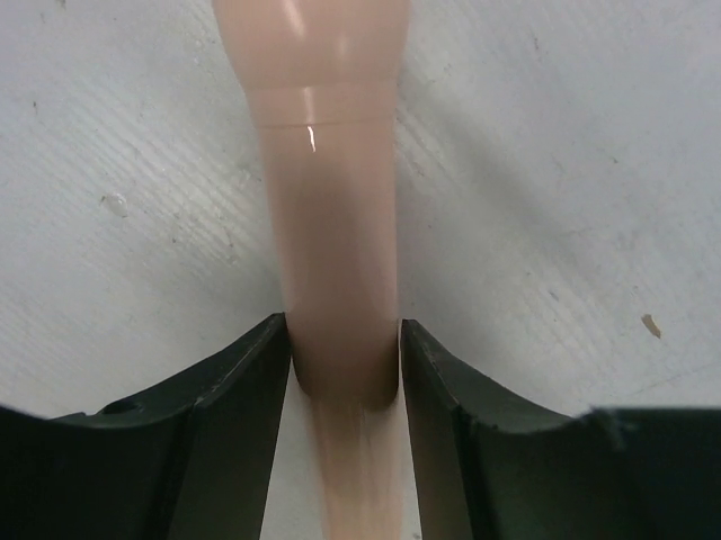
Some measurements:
Prompt: What's the distance to the microphone at (336, 181) from the camera position? A rough figure will do.
Response: 0.11 metres

Prompt: Out of the spot at pixel (346, 372) and the spot at pixel (496, 287), which is closer in?
Response: the spot at pixel (346, 372)

Prompt: what is distance of the spot at pixel (352, 350) to the camera
A rough figure will do.
Response: 0.13 metres

Prompt: please estimate depth for the spot at pixel (70, 258)
A rough figure will do.
Response: 0.15 metres

Prompt: Of the spot at pixel (531, 43) and the spot at pixel (564, 407), which one is farther from the camera?
Response: the spot at pixel (564, 407)

Prompt: What's the distance between the microphone at (336, 181) and the spot at pixel (346, 372)? A rough figure will do.
Response: 0.06 metres

Prompt: what depth is the spot at pixel (276, 370) at
A rough figure will do.
Response: 0.13 metres

